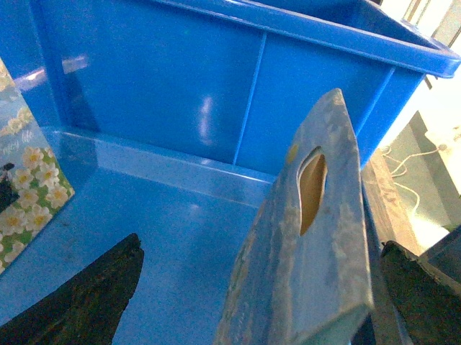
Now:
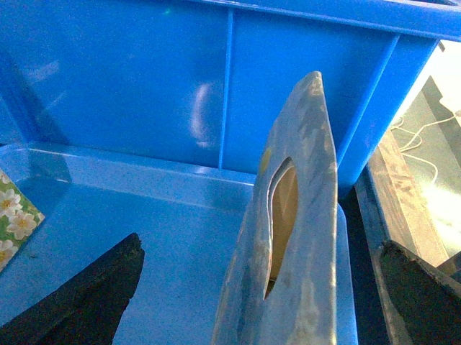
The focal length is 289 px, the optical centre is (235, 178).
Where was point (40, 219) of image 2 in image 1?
[71, 193]
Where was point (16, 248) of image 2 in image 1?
[50, 215]
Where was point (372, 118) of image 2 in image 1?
[368, 133]
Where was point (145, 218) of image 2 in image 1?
[163, 202]
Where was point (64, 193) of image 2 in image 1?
[90, 175]
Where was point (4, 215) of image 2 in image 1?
[45, 184]
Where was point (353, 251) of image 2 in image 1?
hidden
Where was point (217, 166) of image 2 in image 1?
[231, 162]
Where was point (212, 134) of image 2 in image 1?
[232, 134]
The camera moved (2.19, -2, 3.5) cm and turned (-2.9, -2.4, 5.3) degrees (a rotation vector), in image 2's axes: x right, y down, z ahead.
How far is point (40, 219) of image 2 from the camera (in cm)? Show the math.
In image 1: (71, 193)
Lens distortion: small
Without the rotation = (71, 193) rotated by (2.9, 2.4, -5.3) degrees = (88, 192)
Disparity in x = 88 - 40 = 48 px
Pixels from centre = 88 - 235 = -147 px
Depth = (focal length * move right - pixels from centre * move ahead) / disparity = (289 * 2.19 - (-147) * 3.5) / 48 = (632.91 - (-514.5)) / 48 = 1147.41 / 48 = 23.9 cm
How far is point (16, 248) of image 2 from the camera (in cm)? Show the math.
In image 1: (50, 215)
Lens distortion: small
Without the rotation = (50, 215) rotated by (2.9, 2.4, -5.3) degrees = (71, 215)
Disparity in x = 71 - 16 = 55 px
Pixels from centre = 71 - 235 = -164 px
Depth = (focal length * move right - pixels from centre * move ahead) / disparity = (289 * 2.19 - (-164) * 3.5) / 55 = (632.91 - (-574)) / 55 = 1206.91 / 55 = 21.9 cm
